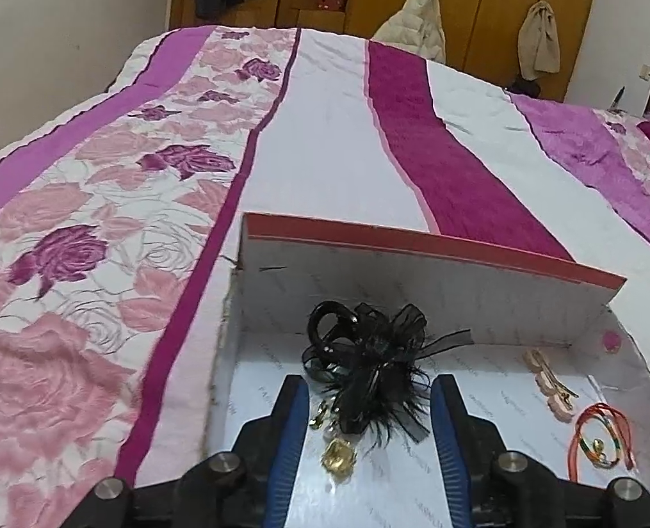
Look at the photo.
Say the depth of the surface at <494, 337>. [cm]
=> Roughly 26.9 cm from the viewpoint.
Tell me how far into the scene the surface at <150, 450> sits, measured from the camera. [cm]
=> Maybe 17.3 cm.
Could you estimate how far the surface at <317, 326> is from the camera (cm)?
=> The camera is 21.5 cm from the surface at <317, 326>.
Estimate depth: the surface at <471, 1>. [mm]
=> I'd estimate 1945 mm.
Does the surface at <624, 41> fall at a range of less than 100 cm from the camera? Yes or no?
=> no
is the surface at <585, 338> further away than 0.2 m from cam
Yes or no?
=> yes
